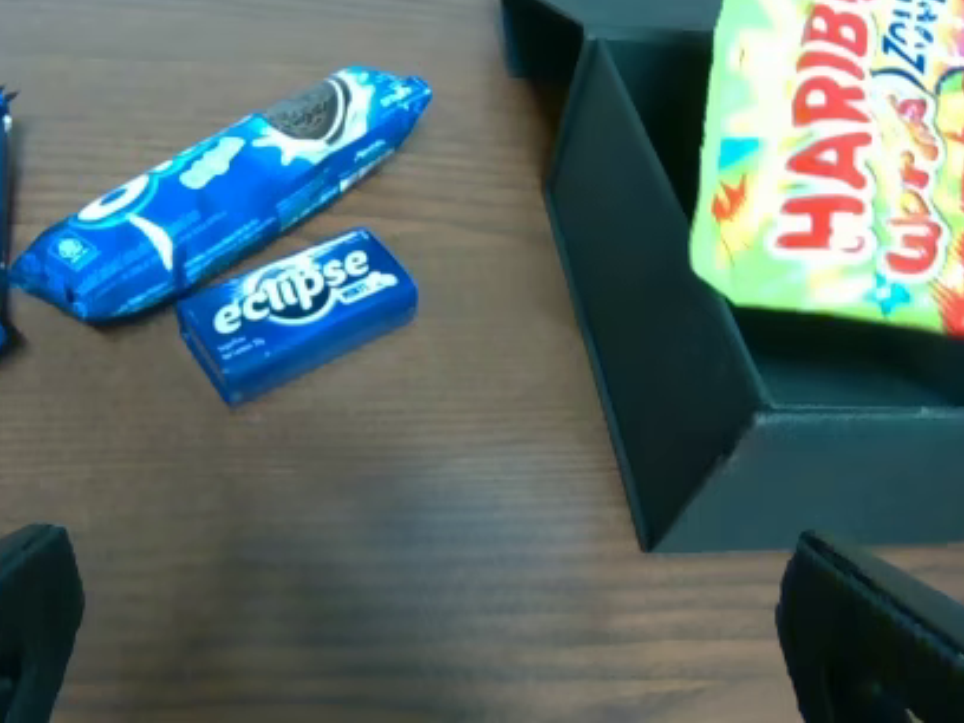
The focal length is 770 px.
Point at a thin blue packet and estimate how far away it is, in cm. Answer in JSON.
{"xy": [116, 261], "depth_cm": 25.0}
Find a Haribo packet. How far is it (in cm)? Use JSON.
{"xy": [920, 204], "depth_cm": 21.6}
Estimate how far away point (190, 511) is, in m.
0.233
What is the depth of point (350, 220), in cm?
32.9
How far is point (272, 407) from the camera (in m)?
0.262
